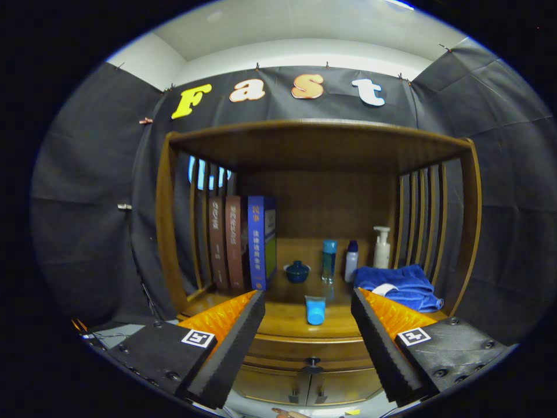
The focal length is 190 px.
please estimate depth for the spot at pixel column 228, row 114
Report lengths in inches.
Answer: 41
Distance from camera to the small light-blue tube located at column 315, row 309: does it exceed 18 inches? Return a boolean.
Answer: False
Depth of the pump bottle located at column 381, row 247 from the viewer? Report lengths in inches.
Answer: 18
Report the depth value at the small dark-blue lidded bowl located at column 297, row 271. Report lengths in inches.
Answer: 19
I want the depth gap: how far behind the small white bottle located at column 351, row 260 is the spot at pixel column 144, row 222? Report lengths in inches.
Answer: 25
